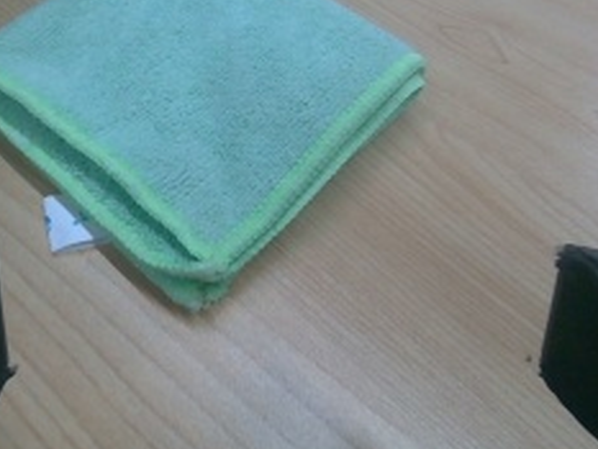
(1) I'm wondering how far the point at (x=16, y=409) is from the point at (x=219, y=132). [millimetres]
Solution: I'd say 101 millimetres.
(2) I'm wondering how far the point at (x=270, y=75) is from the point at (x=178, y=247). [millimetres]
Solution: I'd say 67 millimetres.
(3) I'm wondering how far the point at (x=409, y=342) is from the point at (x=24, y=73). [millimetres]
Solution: I'd say 150 millimetres.
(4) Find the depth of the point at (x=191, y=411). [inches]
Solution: Roughly 5.9 inches.
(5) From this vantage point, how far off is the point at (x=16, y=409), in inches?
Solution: Somewhere near 5.6 inches.
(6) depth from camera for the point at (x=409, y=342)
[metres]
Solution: Estimated at 0.168 metres.
